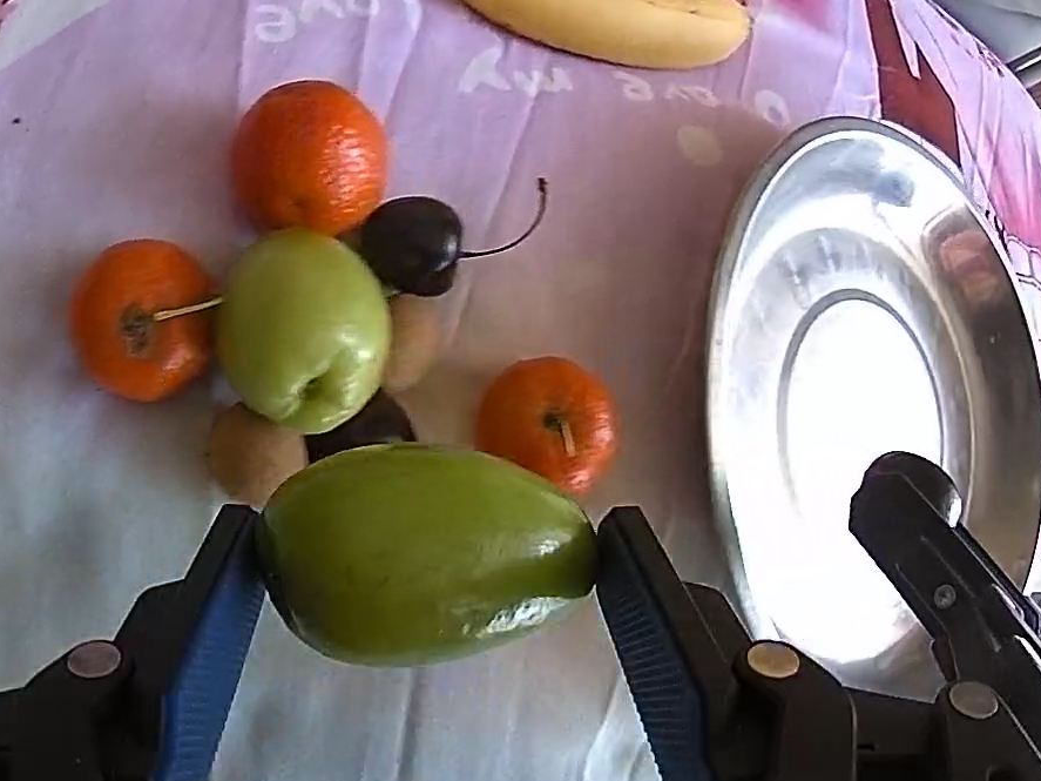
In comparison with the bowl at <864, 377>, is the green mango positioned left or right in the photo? Left.
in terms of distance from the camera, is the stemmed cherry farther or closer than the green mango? Farther.
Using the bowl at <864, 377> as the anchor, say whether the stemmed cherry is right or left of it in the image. Left.
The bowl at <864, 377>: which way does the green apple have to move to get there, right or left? Right.
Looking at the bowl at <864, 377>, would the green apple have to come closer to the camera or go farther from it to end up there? Farther.
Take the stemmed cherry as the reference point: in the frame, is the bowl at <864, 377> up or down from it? Down.
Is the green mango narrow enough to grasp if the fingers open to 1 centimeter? Nope.
